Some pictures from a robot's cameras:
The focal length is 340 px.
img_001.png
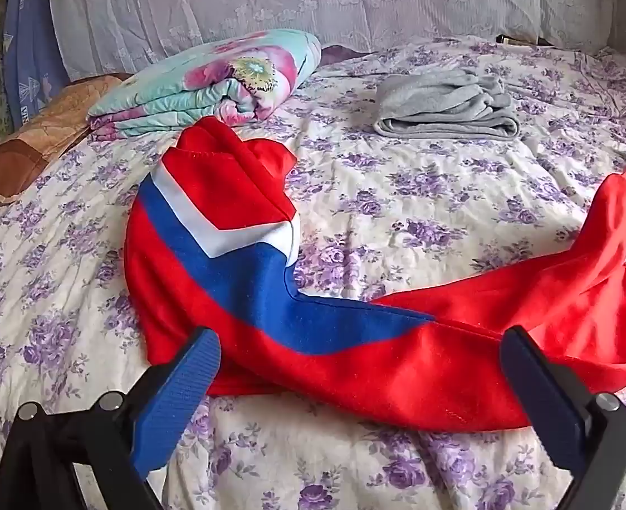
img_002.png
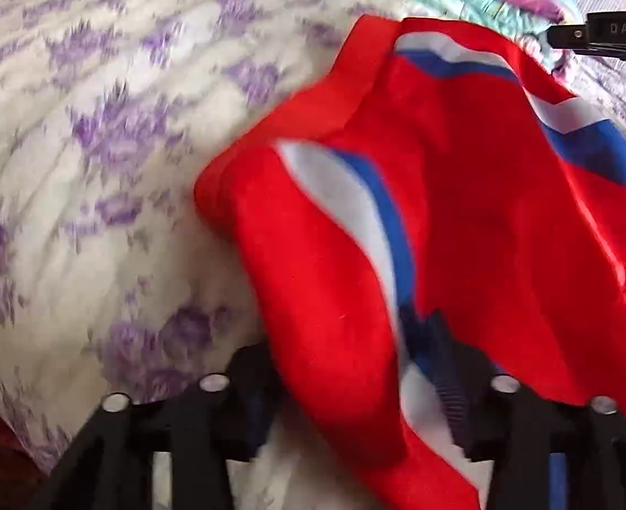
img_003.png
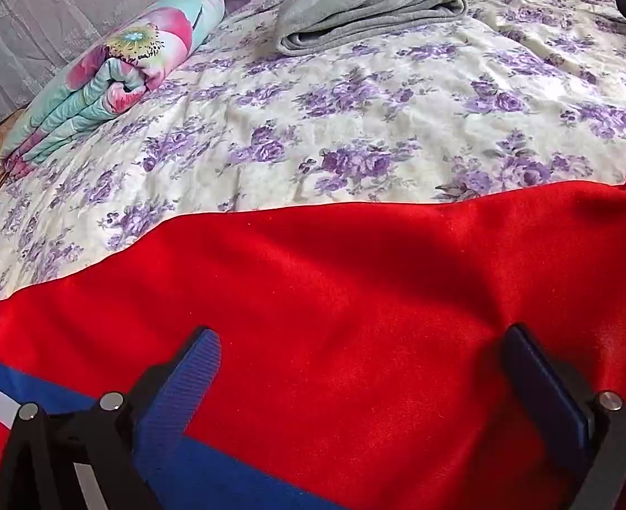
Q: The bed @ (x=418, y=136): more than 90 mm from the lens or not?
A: Yes
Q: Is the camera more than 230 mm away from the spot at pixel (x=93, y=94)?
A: Yes
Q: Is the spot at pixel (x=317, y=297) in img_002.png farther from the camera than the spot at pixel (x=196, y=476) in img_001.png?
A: No
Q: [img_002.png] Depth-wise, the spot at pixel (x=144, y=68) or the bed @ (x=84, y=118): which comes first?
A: The bed @ (x=84, y=118)
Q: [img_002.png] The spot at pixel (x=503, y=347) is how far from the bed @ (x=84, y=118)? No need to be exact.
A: About 223 mm
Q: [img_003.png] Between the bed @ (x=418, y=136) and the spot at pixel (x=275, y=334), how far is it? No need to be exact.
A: About 133 mm
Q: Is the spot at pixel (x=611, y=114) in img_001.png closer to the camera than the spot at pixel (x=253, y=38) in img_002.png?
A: No
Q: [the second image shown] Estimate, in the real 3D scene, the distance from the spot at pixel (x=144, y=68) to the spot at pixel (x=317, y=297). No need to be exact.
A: About 185 mm
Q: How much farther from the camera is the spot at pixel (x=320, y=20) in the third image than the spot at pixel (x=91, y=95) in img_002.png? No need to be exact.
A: 172 mm
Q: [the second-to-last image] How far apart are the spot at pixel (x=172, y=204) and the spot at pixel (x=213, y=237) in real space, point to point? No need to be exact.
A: About 24 mm
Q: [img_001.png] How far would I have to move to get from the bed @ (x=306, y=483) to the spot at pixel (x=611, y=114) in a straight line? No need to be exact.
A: About 896 mm
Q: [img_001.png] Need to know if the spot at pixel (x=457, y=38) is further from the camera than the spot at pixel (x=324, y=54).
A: No
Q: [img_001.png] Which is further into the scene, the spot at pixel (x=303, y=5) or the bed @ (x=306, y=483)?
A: The spot at pixel (x=303, y=5)
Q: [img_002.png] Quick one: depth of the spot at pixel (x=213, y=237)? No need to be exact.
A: About 133 mm
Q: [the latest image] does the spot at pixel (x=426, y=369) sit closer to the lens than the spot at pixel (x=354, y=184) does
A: Yes
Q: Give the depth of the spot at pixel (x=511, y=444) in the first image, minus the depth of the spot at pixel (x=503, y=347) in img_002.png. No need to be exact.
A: 32 mm
